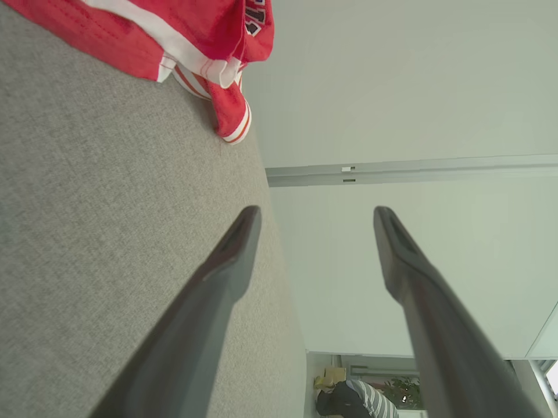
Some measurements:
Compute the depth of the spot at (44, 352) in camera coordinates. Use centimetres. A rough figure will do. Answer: 12 centimetres
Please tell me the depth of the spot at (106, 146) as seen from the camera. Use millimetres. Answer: 149 millimetres
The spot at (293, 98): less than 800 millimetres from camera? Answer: yes
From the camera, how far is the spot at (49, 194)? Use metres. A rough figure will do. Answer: 0.12 metres
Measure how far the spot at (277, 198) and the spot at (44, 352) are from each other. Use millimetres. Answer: 703 millimetres
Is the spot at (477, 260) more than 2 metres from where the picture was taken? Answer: no
